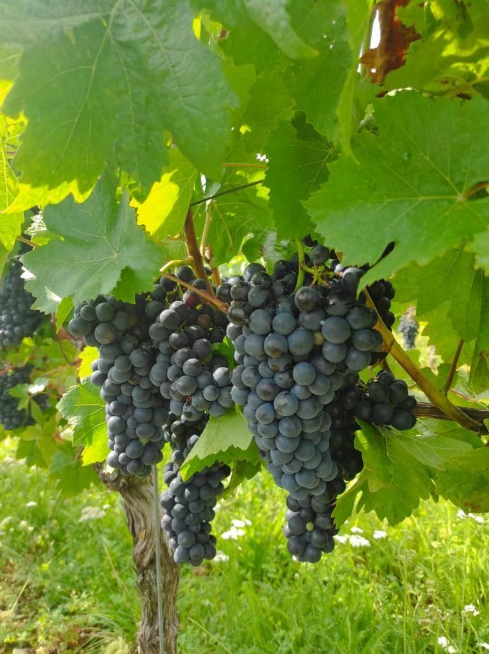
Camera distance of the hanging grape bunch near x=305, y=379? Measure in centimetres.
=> 46.7 centimeters
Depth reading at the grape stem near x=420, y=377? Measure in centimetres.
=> 54.1 centimeters
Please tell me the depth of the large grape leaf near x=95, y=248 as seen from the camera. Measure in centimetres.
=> 54.2 centimeters
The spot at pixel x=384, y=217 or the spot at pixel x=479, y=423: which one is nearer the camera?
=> The spot at pixel x=384, y=217
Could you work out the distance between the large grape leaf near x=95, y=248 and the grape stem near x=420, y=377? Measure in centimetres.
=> 26.1 centimeters
